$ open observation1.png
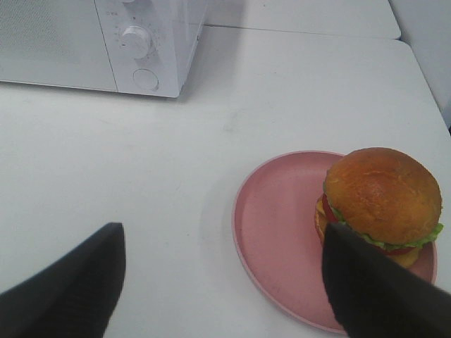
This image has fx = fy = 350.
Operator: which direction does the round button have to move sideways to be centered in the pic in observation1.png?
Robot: Right.
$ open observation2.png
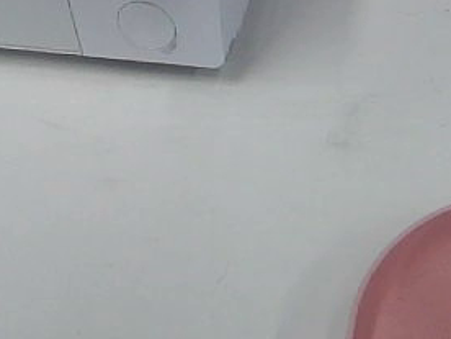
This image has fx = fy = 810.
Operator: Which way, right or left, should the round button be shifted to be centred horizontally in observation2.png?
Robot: Right.
